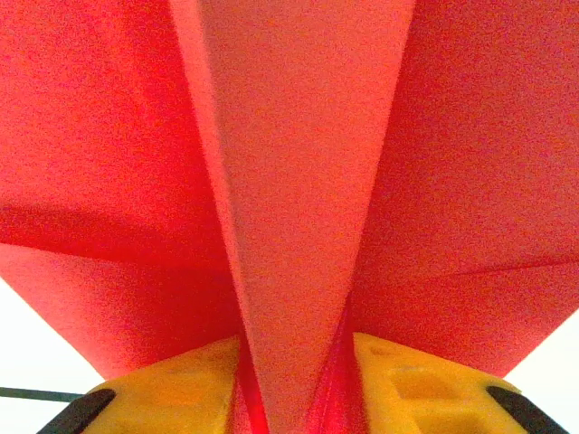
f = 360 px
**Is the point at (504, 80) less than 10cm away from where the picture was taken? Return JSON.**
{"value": true}

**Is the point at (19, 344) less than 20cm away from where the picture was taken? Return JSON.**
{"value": true}

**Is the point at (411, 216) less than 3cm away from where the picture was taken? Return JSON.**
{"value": false}

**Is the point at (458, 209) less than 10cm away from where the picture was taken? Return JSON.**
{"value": true}

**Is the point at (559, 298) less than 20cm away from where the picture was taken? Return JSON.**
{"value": true}

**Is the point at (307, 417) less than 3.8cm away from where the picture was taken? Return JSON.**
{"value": false}

